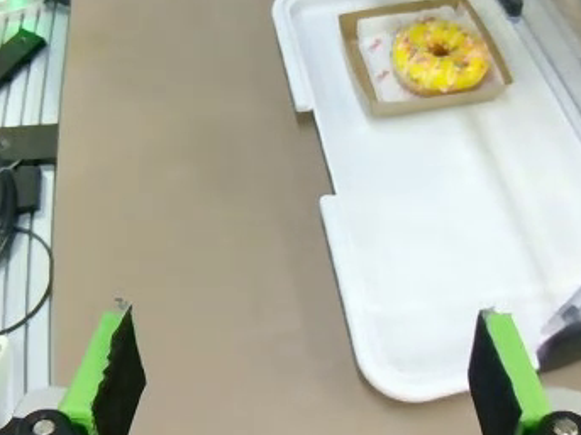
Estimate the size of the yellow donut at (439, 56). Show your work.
True size: about 9.7 cm
Edges: (392, 57), (490, 57)
Size in the image = 490 - 392 = 98 px
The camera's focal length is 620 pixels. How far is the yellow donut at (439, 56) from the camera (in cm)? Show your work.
Depth = focal length * true size / size in the image = 620 * 9.7 / 98 = 61.4 cm
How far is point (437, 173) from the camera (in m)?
0.530
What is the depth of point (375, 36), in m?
0.626
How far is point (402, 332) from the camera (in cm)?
44.8
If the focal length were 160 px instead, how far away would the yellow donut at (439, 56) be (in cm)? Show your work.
Depth = focal length * true size / size in the image = 160 * 9.7 / 98 = 15.8 cm
